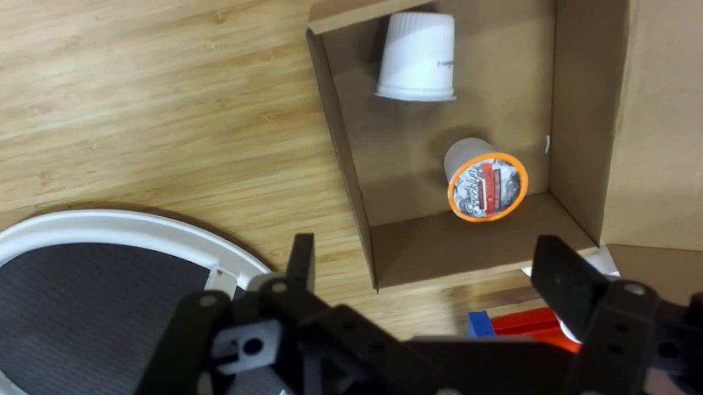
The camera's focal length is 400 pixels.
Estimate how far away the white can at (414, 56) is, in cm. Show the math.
Real span ≈ 3.9 cm
Edges: (381, 56), (453, 56)
Span in pixels = 453 − 381 = 72 px
Depth = focal length × real span / span in pixels = 400 × 3.9 / 72 = 21.7 cm
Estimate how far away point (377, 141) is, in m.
0.289
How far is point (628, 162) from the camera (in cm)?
22.0
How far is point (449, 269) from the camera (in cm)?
26.8
